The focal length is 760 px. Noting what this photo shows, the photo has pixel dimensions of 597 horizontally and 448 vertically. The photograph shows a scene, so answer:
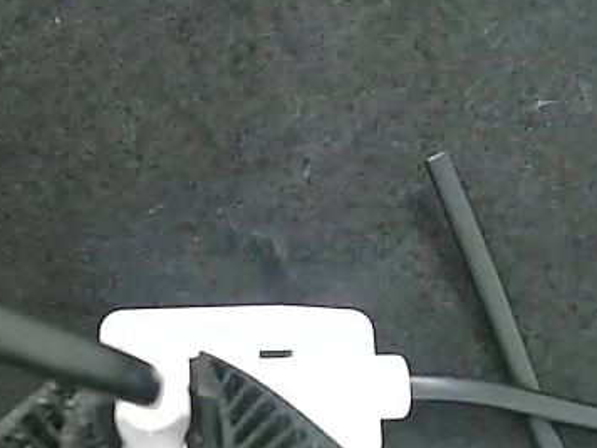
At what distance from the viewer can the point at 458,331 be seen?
0.156 meters

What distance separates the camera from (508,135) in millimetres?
166

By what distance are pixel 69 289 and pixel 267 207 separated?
0.043 m

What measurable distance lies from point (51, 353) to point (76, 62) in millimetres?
87

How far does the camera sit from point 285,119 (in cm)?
16.1

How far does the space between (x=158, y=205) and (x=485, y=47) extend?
0.076 meters

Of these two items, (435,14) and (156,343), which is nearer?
(156,343)

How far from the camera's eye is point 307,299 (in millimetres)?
154

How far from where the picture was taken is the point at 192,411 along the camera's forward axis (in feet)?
0.388

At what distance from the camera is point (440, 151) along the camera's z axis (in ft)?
0.537

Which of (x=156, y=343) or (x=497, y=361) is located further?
(x=497, y=361)

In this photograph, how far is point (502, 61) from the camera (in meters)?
0.169

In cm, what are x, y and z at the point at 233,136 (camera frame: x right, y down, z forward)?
(-1.3, -1.8, 15.8)

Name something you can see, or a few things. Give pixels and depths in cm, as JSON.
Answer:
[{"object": "plug", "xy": [150, 423], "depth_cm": 11.4}]

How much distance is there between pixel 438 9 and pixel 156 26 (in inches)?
2.35

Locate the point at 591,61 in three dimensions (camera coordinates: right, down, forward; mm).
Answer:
(61, -34, 172)

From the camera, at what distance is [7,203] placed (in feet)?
0.489
